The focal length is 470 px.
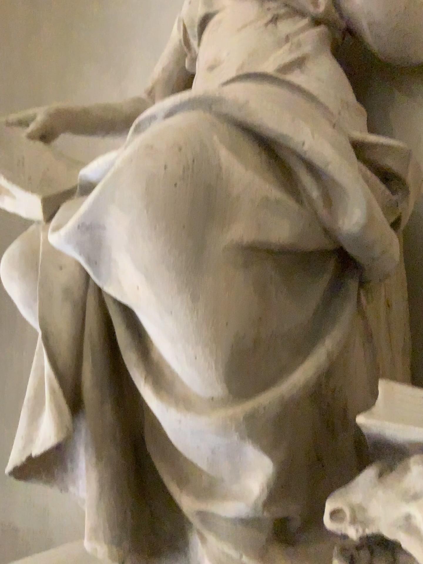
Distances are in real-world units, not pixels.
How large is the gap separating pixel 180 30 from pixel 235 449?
1844 millimetres

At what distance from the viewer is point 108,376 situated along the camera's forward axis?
117 centimetres

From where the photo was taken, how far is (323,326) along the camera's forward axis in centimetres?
112

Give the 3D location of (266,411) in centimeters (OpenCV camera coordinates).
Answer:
(11, 26, 95)

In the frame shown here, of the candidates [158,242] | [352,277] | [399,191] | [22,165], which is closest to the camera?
[158,242]

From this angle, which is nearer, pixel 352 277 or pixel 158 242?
pixel 158 242

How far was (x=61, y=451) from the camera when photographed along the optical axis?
123 centimetres

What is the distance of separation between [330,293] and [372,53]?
1427 millimetres

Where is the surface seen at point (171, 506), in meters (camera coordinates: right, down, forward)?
(-0.10, 0.58, 1.21)

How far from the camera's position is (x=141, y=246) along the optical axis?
90 centimetres

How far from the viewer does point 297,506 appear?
3.42ft

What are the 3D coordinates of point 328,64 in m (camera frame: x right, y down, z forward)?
(0.39, -0.73, 1.60)

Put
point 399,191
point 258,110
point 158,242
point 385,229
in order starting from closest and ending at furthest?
point 158,242
point 258,110
point 385,229
point 399,191

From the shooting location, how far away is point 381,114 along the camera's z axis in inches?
79.4

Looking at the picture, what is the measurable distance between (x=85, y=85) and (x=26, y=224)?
1846 mm

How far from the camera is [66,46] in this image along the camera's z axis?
295 cm

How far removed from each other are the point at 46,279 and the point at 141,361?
13.7 inches

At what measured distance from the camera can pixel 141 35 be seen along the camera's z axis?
3.02 meters

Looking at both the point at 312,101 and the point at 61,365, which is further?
the point at 312,101

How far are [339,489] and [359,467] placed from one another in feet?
0.40

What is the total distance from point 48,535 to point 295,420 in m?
1.89

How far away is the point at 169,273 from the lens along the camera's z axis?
90 centimetres

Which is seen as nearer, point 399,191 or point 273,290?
point 273,290
